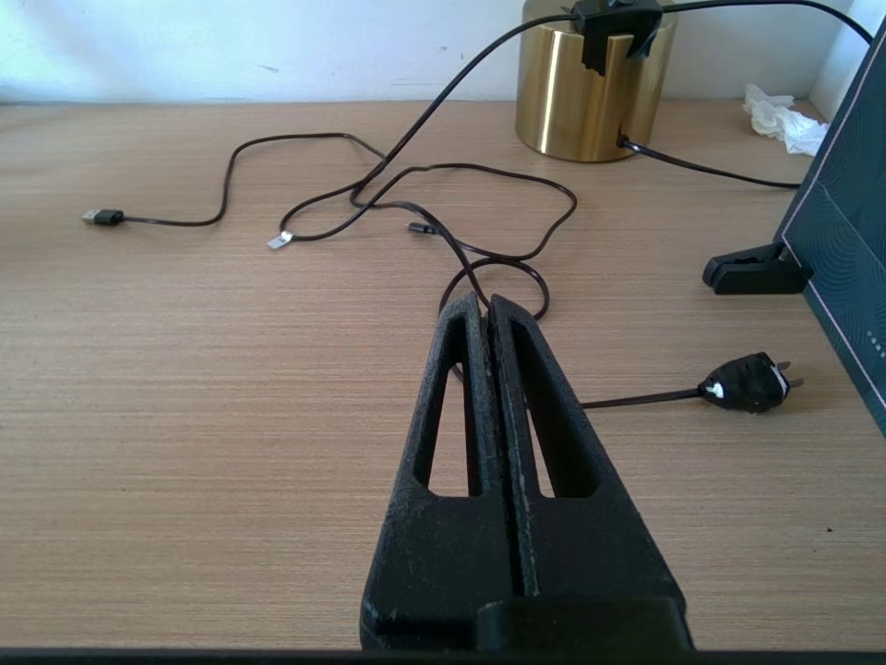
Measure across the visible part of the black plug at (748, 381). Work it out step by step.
Physical span ≈ 3.2 cm
Endpoints: (740, 358), (760, 412)
Span in pixels = √((760 - 740)² + (412 - 358)²) = 58 px
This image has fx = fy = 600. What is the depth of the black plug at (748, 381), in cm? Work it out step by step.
Distance = focal length · physical span / span in pixels = 600 · 3.2 / 58 = 33.1 cm
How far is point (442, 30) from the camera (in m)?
0.541
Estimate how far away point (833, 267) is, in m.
0.373
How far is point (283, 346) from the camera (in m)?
0.370
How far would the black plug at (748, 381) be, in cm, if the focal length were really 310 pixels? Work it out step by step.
Distance = focal length · physical span / span in pixels = 310 · 3.2 / 58 = 17.1 cm
